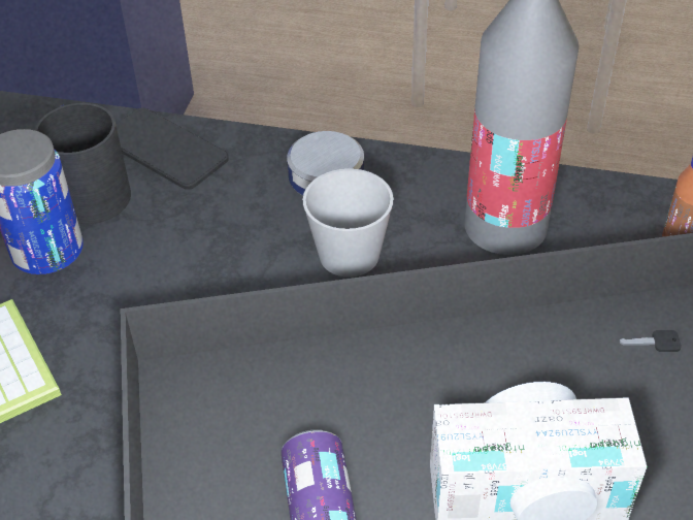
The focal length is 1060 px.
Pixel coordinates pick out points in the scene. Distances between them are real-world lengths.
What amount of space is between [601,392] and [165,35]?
1.412m

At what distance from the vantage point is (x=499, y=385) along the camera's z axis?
982 millimetres

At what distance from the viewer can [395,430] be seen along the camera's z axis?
949 millimetres

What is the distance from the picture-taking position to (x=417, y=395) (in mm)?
975

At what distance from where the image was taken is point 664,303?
1046 millimetres

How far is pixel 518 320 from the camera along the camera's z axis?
1.035 metres

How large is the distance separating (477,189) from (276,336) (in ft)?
0.818

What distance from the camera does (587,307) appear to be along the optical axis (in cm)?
104.4

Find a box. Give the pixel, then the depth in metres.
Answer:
[533, 451], 0.826 metres

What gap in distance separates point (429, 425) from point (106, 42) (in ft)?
4.110

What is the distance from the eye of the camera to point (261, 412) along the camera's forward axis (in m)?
0.965

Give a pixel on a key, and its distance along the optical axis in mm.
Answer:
(659, 340), 1010 mm

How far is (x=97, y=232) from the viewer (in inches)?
44.57

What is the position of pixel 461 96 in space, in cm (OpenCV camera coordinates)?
(25.3, -35.9, 232.6)

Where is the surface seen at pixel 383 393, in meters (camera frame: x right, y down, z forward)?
(0.034, 0.123, 0.977)

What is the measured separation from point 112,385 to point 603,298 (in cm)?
48.6
